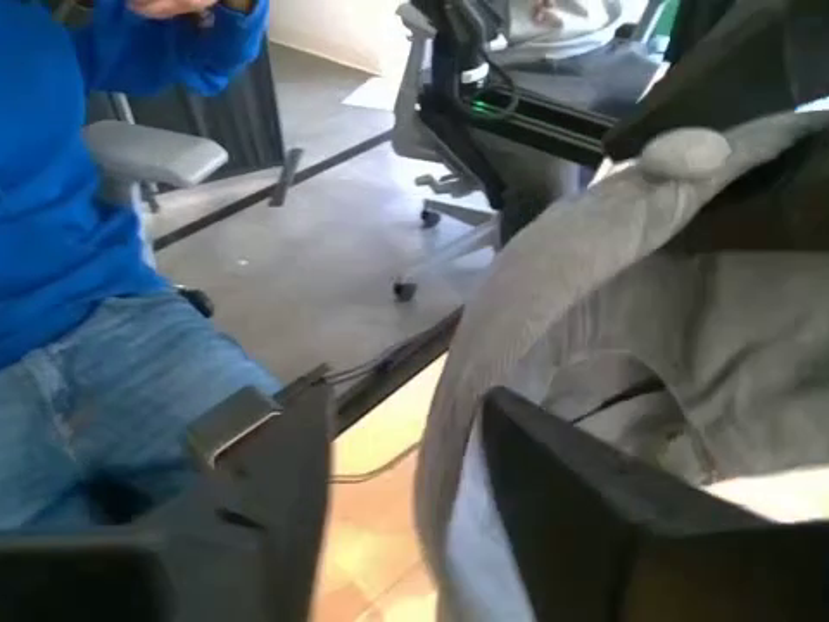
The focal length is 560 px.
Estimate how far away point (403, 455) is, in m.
0.315
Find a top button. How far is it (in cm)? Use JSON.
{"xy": [688, 154], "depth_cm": 12.1}
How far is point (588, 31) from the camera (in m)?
1.134
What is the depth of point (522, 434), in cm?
8.5
